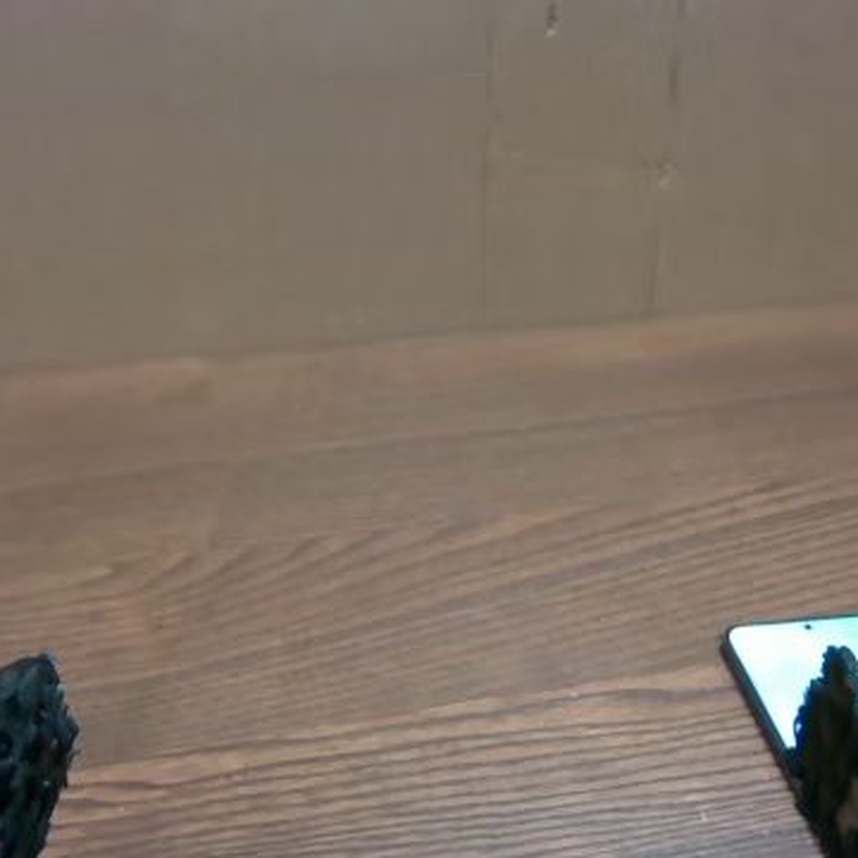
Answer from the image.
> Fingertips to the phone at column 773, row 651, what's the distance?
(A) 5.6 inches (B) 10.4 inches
B
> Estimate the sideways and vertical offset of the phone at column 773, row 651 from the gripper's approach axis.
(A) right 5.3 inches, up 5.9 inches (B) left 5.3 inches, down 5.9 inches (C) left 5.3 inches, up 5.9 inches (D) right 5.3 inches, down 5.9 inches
D
